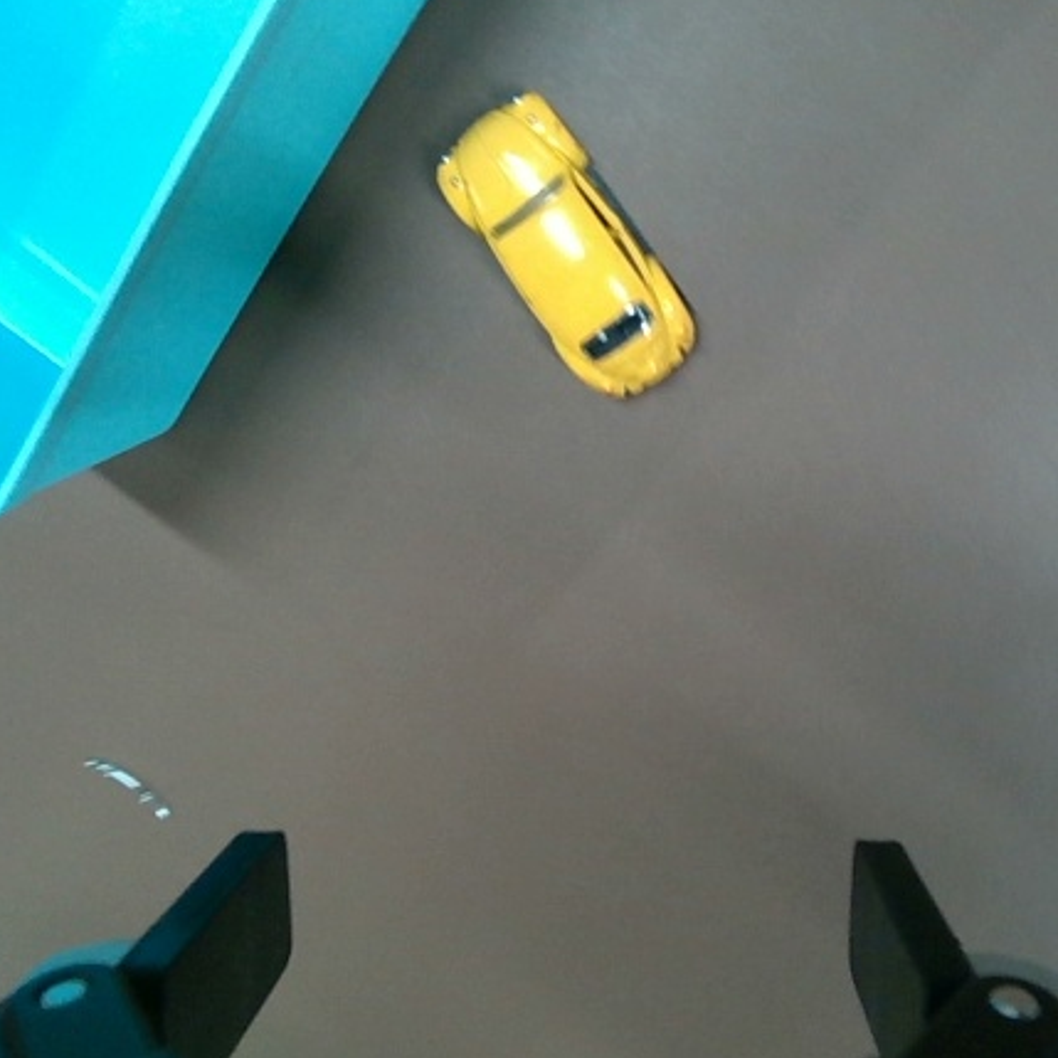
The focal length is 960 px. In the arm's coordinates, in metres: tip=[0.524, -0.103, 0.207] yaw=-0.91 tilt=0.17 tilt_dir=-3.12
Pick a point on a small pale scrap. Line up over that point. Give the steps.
Small pale scrap: at (107, 768)
Where the gripper would land: (661, 569)
Offset right in the picture ≈ -0.249 m
Offset up in the picture ≈ -0.096 m
Picture right, in the arm's axes = (cos(yaw), sin(yaw)) = (cos(-0.91), sin(-0.91)) = (0.614, -0.790)
Picture up, in the arm's axes = (-sin(yaw), cos(yaw)) = (0.790, 0.614)
Move = offset right × picture right + offset up × picture up = -0.249 × (0.614, -0.790) + (-0.096) × (0.790, 0.614) = (-0.229, 0.138) m
Target = tip + move = (0.524, -0.103) + (-0.229, 0.138) = (0.295, 0.035) m
Length of the move = √((-0.229)² + 0.138²) = 0.267 m
Lined up before moving (within 0.02 m)? 0.267 ≥ 0.02, so no
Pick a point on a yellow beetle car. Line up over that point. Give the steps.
Yellow beetle car: at (516, 176)
Where the gripper would land: (661, 569)
Offset right in the picture ≈ -0.044 m
Offset up in the picture ≈ 0.142 m
Picture right, in the arm's axes = (cos(yaw), sin(yaw)) = (cos(-0.91), sin(-0.91)) = (0.614, -0.790)
Picture up, in the arm's axes = (-sin(yaw), cos(yaw)) = (0.790, 0.614)
Move = offset right × picture right + offset up × picture up = -0.044 × (0.614, -0.790) + 0.142 × (0.790, 0.614) = (0.085, 0.122) m
Target = tip + move = (0.524, -0.103) + (0.085, 0.122) = (0.609, 0.019) m
Length of the move = √(0.085² + 0.122²) = 0.149 m
Lined up before moving (within 0.02 m)? 0.149 ≥ 0.02, so no
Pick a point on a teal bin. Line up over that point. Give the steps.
Teal bin: at (90, 119)
Where the gripper would land: (661, 569)
Offset right in the picture ≈ -0.210 m
Offset up in the picture ≈ 0.171 m
Picture right, in the arm's axes = (cos(yaw), sin(yaw)) = (cos(-0.91), sin(-0.91)) = (0.614, -0.790)
Picture up, in the arm's axes = (-sin(yaw), cos(yaw)) = (0.790, 0.614)
Move = offset right × picture right + offset up × picture up = -0.210 × (0.614, -0.790) + 0.171 × (0.790, 0.614) = (0.006, 0.271) m
Target = tip + move = (0.524, -0.103) + (0.006, 0.271) = (0.530, 0.168) m
Length of the move = √(0.006² + 0.271²) = 0.271 m
Lined up before moving (within 0.02 m)? 0.271 ≥ 0.02, so no
